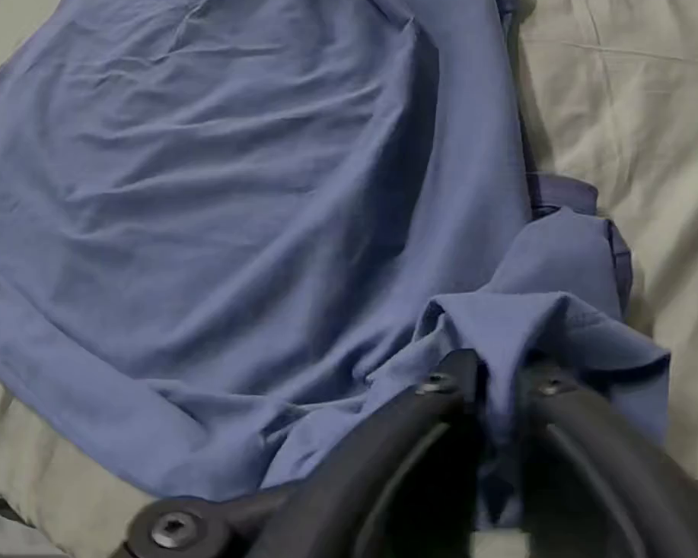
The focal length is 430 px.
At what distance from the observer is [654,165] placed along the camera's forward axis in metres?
0.19

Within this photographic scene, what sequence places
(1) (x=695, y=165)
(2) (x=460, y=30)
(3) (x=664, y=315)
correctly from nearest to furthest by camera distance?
(3) (x=664, y=315) → (1) (x=695, y=165) → (2) (x=460, y=30)

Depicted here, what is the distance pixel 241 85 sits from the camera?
25.9 centimetres

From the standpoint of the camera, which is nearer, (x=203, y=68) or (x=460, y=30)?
(x=460, y=30)

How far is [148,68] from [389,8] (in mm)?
193

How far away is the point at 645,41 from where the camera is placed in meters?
0.23

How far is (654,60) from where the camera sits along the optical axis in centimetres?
21.8

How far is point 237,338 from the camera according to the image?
0.642 feet

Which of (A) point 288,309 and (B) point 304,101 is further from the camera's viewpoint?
(B) point 304,101

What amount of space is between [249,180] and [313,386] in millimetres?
116

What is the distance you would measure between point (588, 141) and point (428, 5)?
145 millimetres

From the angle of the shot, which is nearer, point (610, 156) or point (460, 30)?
point (610, 156)

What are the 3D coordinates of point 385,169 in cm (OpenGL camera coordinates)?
(1.7, 5.3, -20.8)

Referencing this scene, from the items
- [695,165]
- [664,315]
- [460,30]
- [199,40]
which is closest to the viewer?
[664,315]

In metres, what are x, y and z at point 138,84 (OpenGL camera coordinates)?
(-0.170, 0.130, -0.291)

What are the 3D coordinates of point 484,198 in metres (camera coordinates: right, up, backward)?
(0.060, 0.036, -0.185)

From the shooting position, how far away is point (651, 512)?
0.05 m

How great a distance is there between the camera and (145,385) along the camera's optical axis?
18.6 centimetres

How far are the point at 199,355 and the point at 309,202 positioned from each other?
91mm

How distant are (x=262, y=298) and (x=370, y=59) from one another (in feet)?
0.53

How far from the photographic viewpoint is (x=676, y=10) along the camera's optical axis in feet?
0.78

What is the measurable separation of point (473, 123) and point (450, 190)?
0.132 ft

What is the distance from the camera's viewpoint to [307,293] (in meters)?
0.20
